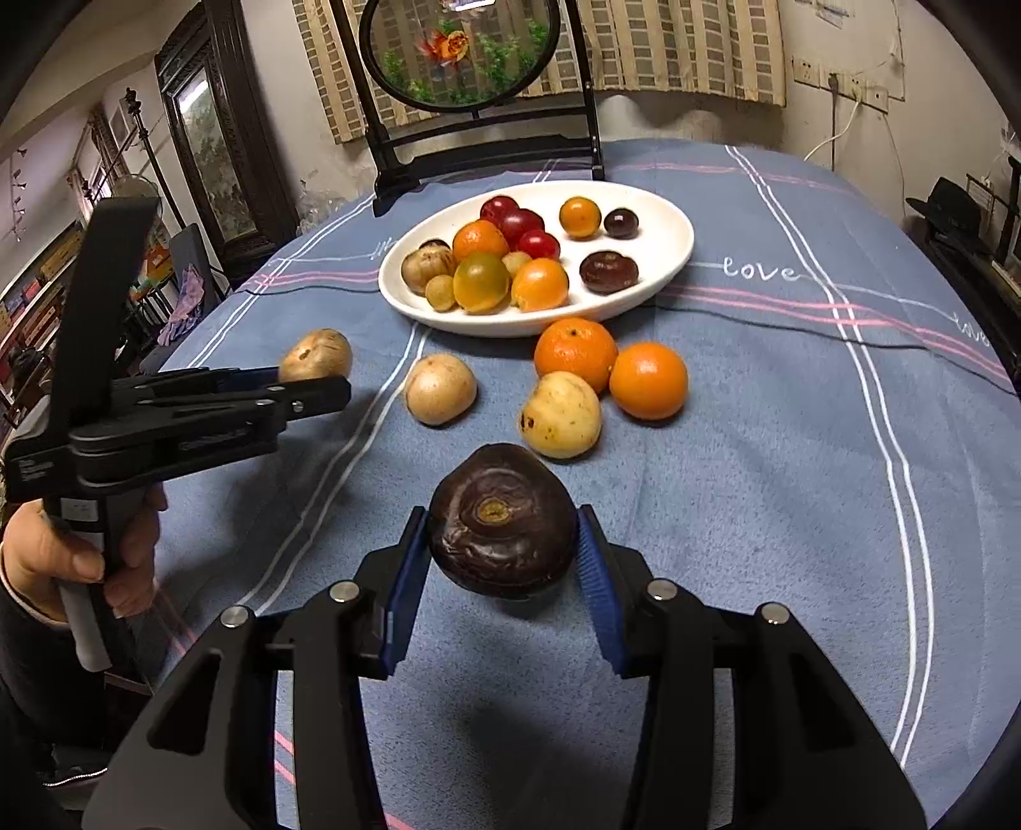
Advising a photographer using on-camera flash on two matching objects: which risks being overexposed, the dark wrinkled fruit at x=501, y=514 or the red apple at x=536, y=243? The dark wrinkled fruit.
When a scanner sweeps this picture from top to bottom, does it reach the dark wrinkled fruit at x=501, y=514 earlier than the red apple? No.
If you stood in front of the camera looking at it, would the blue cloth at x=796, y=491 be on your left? Yes.
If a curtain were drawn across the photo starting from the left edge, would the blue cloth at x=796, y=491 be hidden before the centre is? No.
